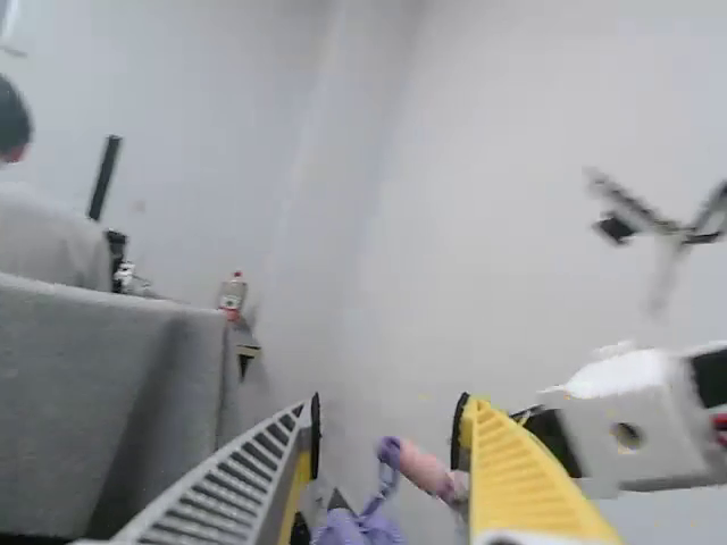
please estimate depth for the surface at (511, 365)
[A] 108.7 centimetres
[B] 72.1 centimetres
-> A
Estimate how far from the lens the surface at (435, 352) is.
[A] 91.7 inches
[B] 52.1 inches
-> B
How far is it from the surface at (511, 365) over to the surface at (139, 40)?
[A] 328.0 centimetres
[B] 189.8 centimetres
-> B
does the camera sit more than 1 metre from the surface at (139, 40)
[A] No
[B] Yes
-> B
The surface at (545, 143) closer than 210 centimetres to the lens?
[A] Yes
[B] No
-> A
